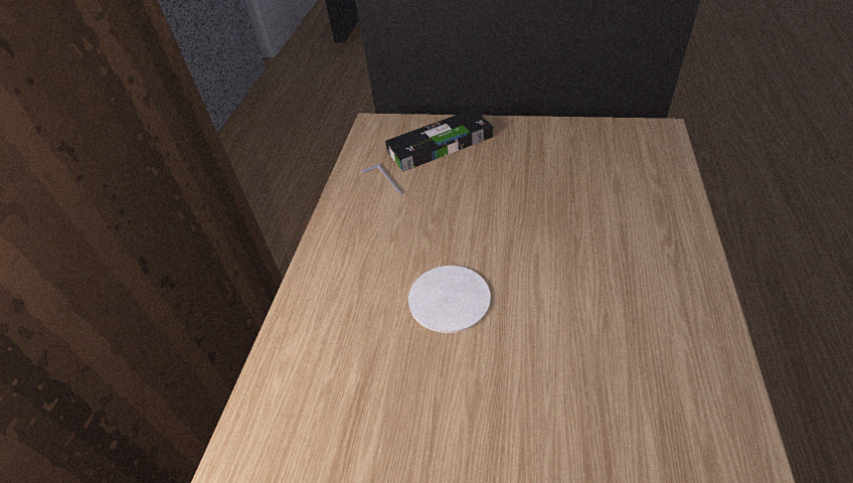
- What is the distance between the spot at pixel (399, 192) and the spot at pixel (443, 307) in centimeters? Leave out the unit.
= 21
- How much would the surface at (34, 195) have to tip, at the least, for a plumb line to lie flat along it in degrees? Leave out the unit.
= 0
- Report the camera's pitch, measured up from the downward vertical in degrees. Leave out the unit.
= 44
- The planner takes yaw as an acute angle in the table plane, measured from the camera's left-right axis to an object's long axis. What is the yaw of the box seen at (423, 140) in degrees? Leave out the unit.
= 27
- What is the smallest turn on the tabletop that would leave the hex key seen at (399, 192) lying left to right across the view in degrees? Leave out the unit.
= 62
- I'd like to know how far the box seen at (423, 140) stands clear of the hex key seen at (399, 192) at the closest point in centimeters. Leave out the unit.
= 2
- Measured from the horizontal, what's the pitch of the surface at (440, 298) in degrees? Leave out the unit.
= 0
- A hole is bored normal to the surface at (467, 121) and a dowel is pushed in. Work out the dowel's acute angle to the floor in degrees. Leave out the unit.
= 90
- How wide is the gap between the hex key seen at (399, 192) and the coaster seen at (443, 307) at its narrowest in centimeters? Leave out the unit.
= 15
